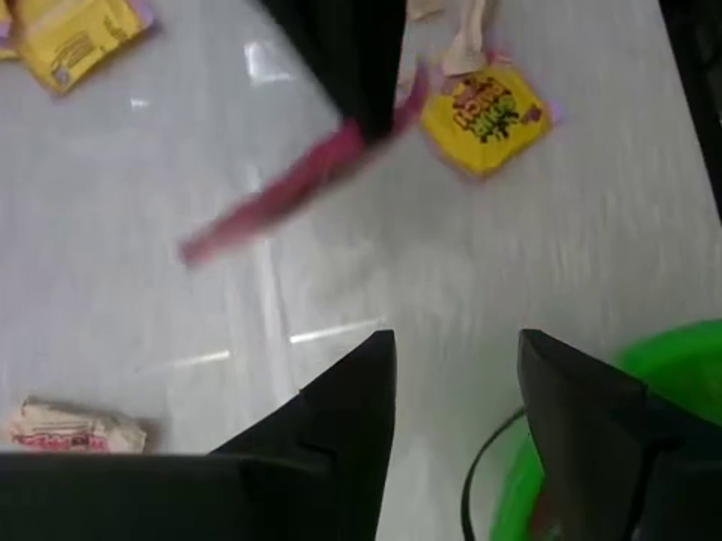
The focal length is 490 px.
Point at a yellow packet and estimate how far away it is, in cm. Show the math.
Location: (488, 117)
Endpoints: (455, 78), (514, 154)
Size in pixels = sqrt((514 - 455)**2 + (154 - 78)**2) = 96 px
Actual size ~ 5.8 cm
Distance from the camera = focal length * actual size / size in pixels = 490 * 5.8 / 96 = 29.6 cm
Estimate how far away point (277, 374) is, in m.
0.28
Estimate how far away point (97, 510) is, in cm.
3.6
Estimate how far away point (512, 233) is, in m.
0.29
